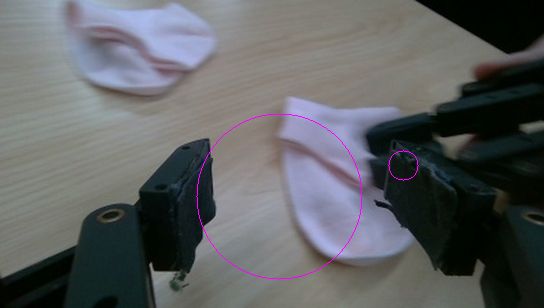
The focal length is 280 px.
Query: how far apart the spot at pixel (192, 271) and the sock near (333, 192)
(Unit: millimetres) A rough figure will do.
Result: 87 millimeters
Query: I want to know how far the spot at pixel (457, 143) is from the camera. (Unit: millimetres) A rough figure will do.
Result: 237 millimeters
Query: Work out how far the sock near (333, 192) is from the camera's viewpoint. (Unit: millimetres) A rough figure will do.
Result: 163 millimeters
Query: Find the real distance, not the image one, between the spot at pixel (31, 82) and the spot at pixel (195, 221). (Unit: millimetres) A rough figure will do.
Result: 168 millimeters
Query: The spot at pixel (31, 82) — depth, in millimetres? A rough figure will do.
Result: 172 millimeters
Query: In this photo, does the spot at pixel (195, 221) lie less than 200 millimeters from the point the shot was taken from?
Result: yes
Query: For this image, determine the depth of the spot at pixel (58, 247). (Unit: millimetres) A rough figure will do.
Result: 120 millimeters
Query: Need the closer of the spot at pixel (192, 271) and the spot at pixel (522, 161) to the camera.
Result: the spot at pixel (522, 161)
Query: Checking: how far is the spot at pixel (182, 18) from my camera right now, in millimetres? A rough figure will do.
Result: 228 millimeters
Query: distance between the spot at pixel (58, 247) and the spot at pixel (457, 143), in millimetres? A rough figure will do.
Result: 282 millimeters
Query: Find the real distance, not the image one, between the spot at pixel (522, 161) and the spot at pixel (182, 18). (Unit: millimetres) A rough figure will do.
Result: 237 millimeters
